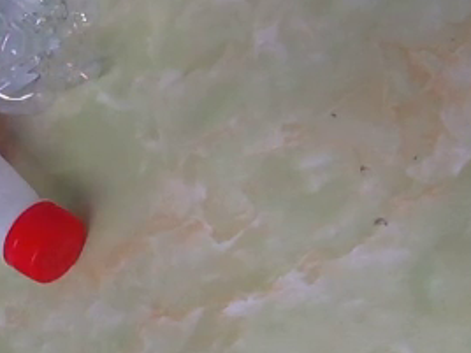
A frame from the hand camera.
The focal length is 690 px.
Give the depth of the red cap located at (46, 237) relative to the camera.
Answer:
27.1 cm.
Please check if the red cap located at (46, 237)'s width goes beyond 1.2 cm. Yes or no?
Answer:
Yes.
